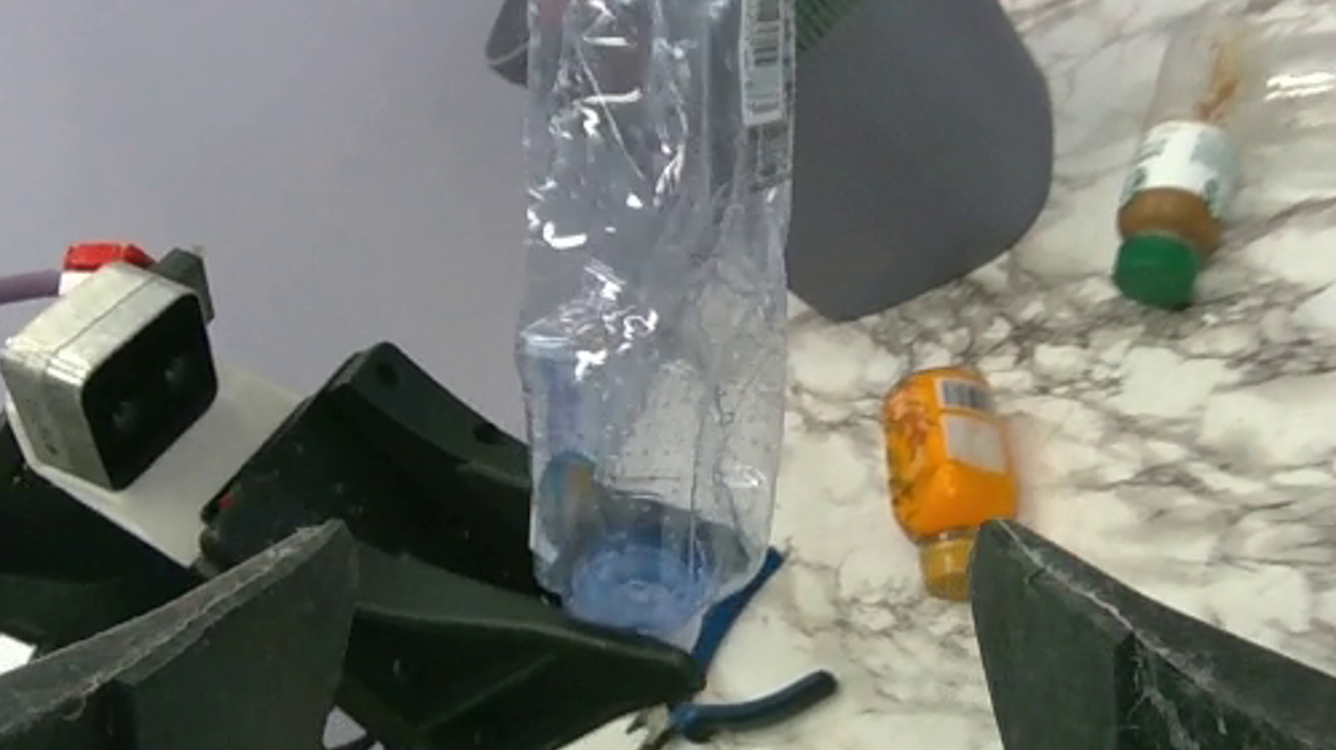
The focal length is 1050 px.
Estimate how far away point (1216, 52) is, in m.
0.565
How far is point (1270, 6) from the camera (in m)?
0.625
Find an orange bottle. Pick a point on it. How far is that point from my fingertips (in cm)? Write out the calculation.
Where the fingertips would meet: at (657, 547), depth ~ 14.9 cm
Orange bottle: at (949, 462), depth ~ 53.1 cm
Forward = object depth - fingertip depth = 53.1 - 14.9 = 38.2 cm
Right of the fingertips ~ 13.2 cm
Down from the fingertips ~ 0.7 cm
Distance = sqrt(forward**2 + right**2 + down**2) = sqrt(38.2**2 + 13.2**2 + 0.7**2) = 40.4 cm
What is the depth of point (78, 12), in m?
0.674
